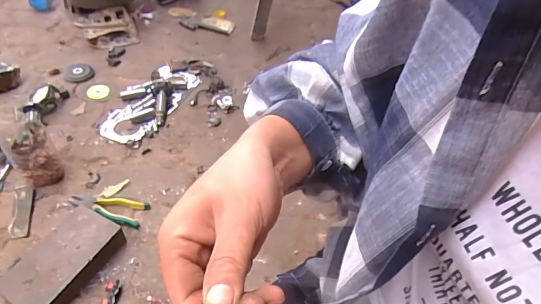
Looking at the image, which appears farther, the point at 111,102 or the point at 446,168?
the point at 111,102

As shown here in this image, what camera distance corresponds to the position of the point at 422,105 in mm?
242

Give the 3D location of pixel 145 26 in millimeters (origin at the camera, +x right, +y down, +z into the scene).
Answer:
(-415, -419, 1250)

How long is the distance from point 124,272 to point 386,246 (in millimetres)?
678

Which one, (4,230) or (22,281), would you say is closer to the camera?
(22,281)

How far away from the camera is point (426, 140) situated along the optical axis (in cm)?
24.2

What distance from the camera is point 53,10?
1203mm

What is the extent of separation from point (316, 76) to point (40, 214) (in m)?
0.791

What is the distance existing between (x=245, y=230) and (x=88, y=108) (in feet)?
3.187

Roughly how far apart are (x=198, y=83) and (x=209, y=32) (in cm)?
26.4

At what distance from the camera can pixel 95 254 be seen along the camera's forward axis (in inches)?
29.38

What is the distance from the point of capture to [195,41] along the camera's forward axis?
125.7cm

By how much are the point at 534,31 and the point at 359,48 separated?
0.138m

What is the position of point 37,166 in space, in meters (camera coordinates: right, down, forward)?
(-0.522, 0.032, 0.839)

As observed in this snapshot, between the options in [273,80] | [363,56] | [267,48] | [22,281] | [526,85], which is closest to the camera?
[526,85]

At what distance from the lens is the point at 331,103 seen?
0.336 metres

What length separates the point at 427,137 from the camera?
0.792 feet

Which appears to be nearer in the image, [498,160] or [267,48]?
[498,160]

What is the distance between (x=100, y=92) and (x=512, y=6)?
1091mm

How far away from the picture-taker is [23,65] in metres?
1.071

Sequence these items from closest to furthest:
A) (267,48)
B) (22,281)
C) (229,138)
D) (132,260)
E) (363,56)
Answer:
(363,56) < (22,281) < (132,260) < (229,138) < (267,48)

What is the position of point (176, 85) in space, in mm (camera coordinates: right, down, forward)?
(-281, -200, 1119)

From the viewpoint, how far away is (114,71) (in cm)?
113.3
